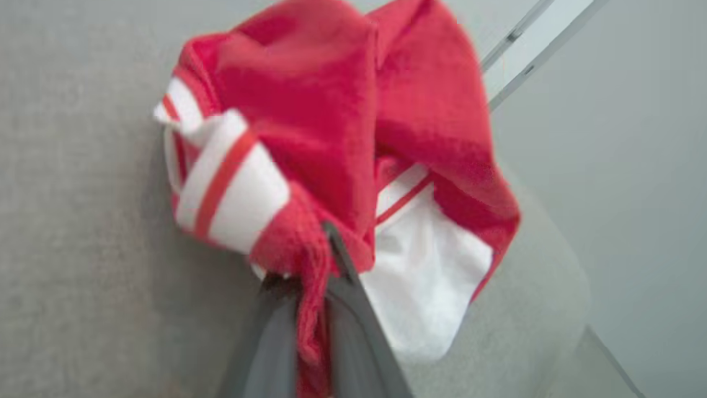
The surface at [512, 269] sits 0.312 meters from the camera.
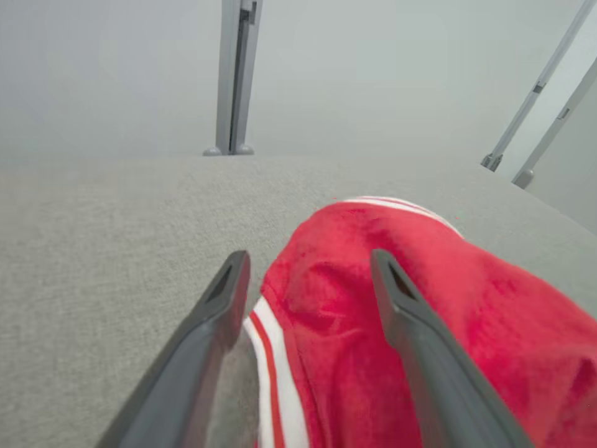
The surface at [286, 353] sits 0.125 meters from the camera.
